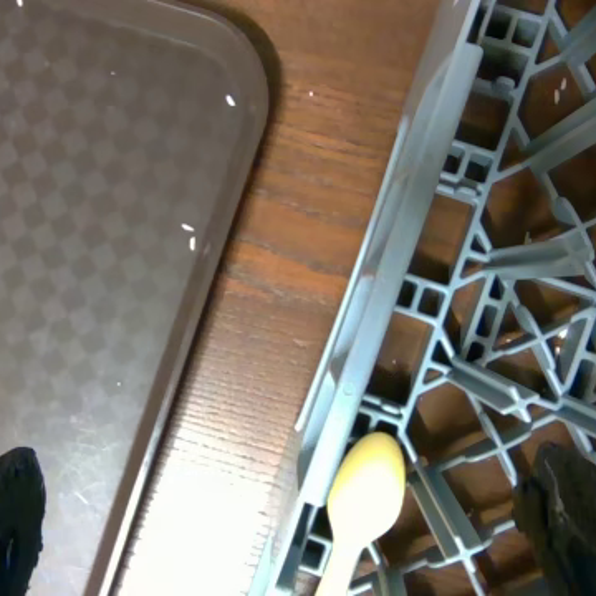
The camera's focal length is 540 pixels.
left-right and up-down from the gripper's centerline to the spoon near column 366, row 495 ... right: 1.6 inches, down: 4.4 inches
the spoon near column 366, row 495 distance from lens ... 9.5 inches
